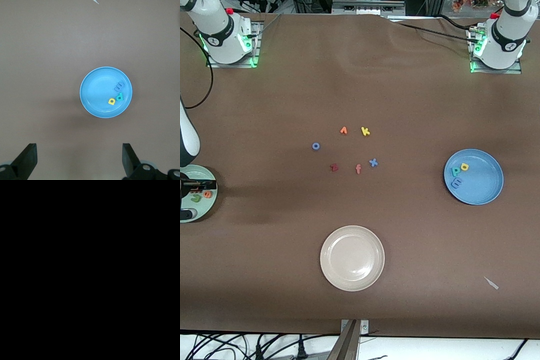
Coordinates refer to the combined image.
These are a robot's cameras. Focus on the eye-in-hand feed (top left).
Prompt: Is the gripper more to the left than the blue plate at pixel (97, 91) is? Write 1 for yes and 0 for no.
Response: 1

Prompt: I'd like the distance from the camera to the blue plate at pixel (97, 91). Tell me briefly.
Response: I'd estimate 0.563 metres.

